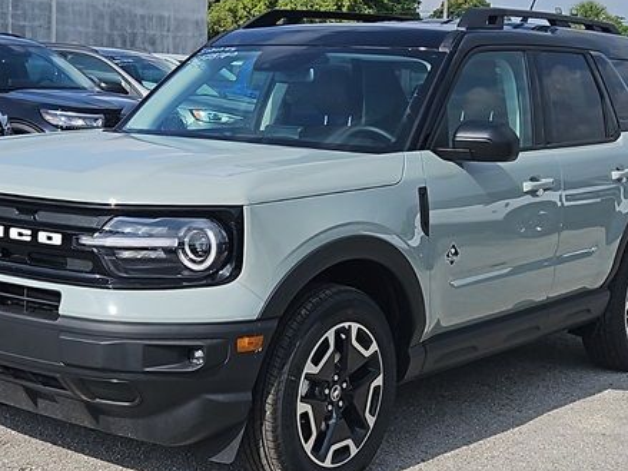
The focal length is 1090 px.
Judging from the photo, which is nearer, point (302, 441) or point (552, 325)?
point (302, 441)

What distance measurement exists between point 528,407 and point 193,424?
2.27m

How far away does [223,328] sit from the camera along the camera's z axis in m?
3.69

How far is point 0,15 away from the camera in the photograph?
93.6ft

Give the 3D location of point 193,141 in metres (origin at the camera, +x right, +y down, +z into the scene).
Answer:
(-0.53, -0.42, 4.80)

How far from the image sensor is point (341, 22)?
230 inches

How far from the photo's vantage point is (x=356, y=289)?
4284 millimetres

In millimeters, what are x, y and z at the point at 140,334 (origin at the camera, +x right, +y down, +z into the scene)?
(-575, 328, 3609)

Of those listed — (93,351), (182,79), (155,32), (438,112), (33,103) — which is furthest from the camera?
(155,32)

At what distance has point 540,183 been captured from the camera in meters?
5.22

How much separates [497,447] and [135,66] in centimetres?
1171

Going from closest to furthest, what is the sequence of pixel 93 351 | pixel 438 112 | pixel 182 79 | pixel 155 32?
1. pixel 93 351
2. pixel 438 112
3. pixel 182 79
4. pixel 155 32

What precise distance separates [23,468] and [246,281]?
1280 millimetres

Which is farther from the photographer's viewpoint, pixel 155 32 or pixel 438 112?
pixel 155 32

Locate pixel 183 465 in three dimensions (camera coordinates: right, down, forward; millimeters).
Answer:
(-524, 928, 4382)

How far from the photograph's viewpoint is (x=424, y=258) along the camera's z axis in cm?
450

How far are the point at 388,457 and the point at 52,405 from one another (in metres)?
1.49

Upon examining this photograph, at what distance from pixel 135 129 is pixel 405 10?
220 ft

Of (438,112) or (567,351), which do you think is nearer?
(438,112)

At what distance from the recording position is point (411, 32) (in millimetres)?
5092

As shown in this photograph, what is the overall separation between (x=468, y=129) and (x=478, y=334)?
3.12 ft

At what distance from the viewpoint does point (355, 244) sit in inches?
164

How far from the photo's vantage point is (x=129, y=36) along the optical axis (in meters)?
33.6
